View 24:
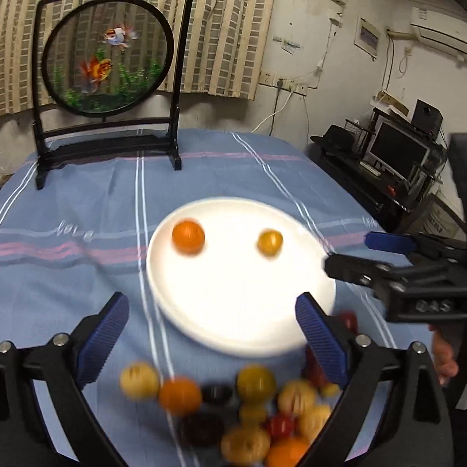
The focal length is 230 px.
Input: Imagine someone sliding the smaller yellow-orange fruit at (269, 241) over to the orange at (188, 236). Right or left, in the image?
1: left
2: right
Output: 1
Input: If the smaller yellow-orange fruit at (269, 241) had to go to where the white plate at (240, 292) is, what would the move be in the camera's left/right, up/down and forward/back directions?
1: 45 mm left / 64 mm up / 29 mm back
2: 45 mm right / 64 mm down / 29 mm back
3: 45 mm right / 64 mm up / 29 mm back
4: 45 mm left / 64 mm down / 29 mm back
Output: 4
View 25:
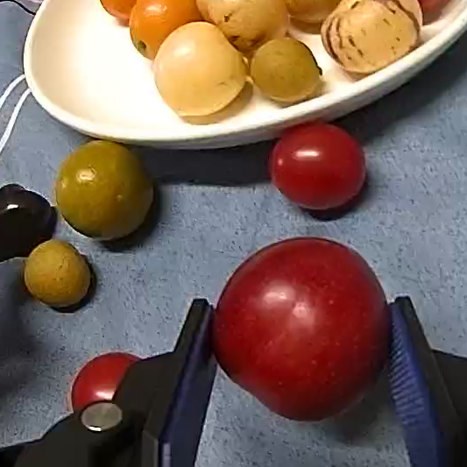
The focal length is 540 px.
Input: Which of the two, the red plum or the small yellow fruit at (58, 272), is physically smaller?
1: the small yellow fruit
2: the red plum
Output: 1
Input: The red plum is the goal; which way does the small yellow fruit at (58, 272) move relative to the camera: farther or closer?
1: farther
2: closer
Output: 2
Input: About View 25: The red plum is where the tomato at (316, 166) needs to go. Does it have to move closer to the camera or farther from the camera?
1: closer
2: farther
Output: 1
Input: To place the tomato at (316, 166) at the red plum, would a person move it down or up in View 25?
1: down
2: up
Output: 1
